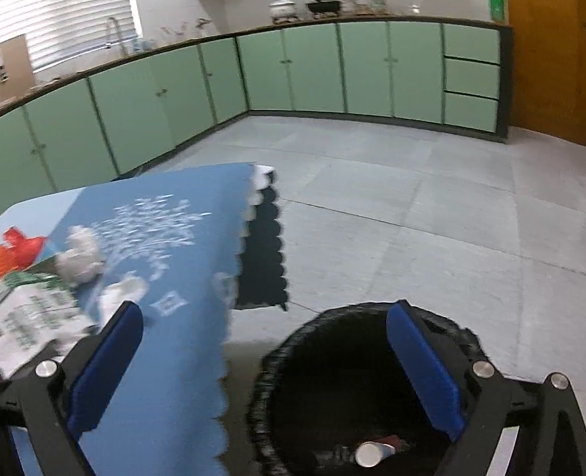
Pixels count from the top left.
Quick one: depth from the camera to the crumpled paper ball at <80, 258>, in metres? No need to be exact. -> around 0.27 metres
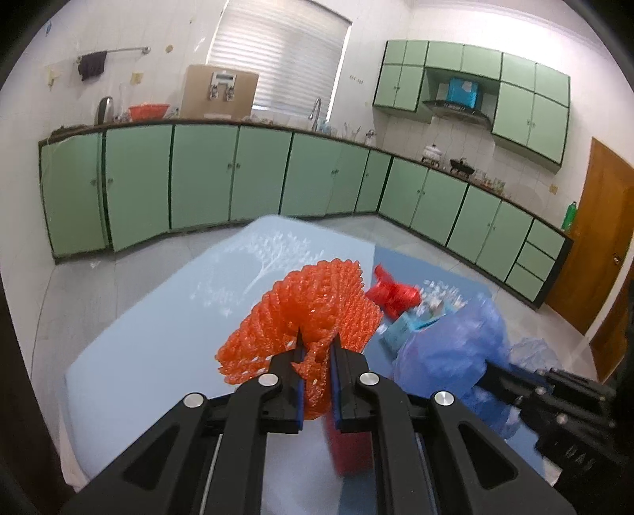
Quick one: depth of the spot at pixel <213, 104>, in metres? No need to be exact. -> around 1.28 metres
